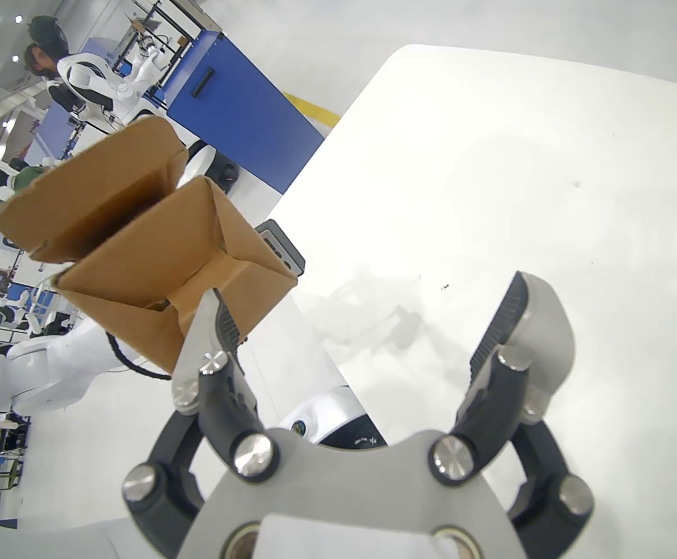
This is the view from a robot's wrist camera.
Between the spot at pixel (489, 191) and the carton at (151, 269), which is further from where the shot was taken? the spot at pixel (489, 191)
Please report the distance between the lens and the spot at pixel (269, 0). 366.9 cm
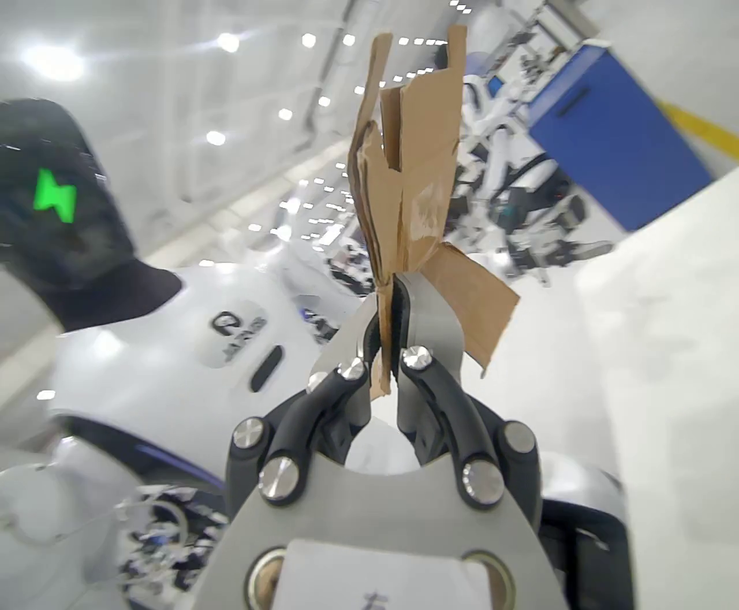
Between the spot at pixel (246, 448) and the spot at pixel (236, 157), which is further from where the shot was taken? the spot at pixel (236, 157)
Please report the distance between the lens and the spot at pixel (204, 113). 431.1 cm
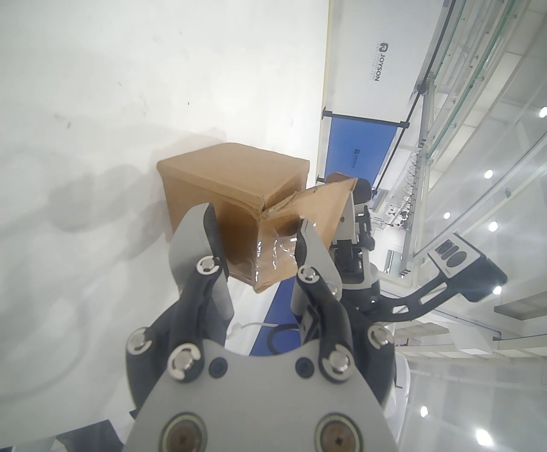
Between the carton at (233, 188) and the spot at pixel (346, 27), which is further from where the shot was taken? the spot at pixel (346, 27)
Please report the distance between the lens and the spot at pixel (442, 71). 368.8 cm
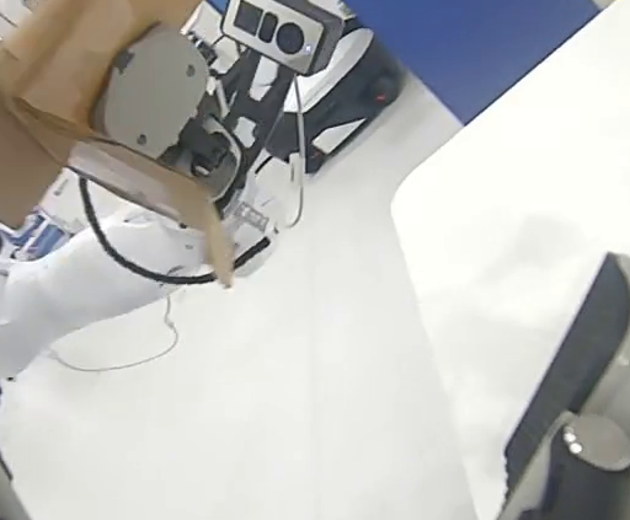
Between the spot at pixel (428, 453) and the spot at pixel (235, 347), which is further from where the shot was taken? the spot at pixel (235, 347)
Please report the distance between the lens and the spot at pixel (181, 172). 29.6 cm
